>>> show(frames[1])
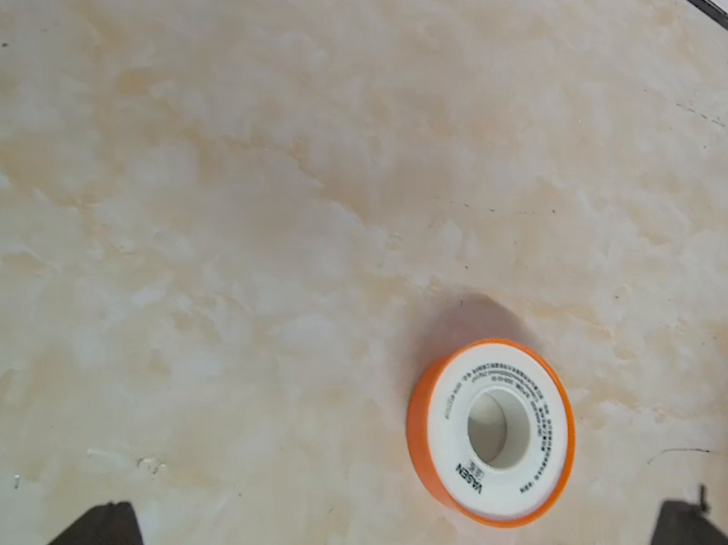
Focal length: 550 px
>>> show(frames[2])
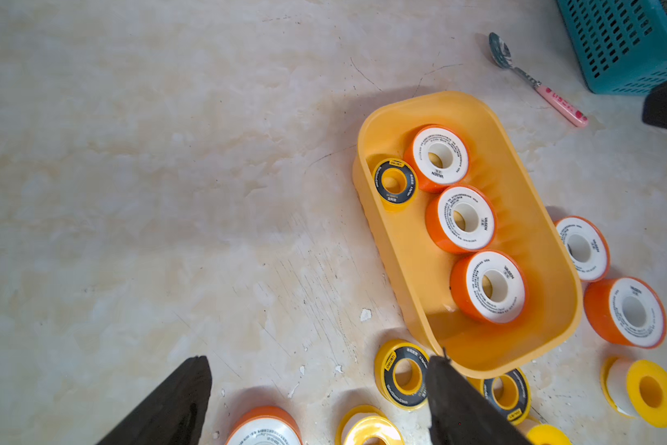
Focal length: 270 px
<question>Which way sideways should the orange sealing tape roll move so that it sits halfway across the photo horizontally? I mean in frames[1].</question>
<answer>Left</answer>
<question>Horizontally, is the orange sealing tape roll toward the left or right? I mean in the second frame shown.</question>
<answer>Right</answer>
